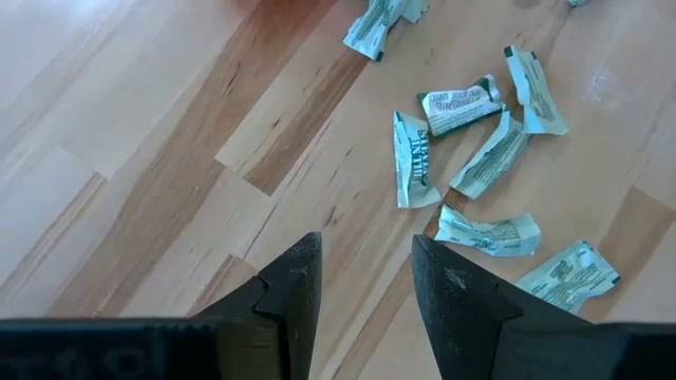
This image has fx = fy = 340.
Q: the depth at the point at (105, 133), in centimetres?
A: 21.6cm.
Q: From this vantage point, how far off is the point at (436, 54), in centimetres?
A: 22.9cm.
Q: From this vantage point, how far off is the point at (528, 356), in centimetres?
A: 5.5cm.
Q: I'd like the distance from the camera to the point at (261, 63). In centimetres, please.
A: 22.6cm.
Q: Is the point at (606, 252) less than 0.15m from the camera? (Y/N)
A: N.
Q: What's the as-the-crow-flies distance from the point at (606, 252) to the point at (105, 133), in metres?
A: 0.321m.
